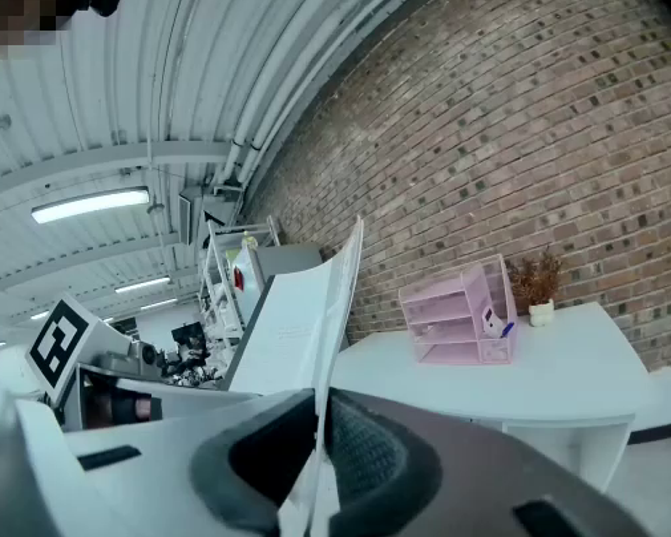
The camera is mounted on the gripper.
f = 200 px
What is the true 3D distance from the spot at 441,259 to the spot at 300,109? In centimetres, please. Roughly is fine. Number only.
154
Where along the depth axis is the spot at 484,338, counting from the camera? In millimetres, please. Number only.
498
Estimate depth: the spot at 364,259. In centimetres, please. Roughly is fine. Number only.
127
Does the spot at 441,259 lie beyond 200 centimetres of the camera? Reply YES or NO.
NO.
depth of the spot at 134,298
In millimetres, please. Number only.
3290
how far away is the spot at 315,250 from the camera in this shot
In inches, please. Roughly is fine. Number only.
57
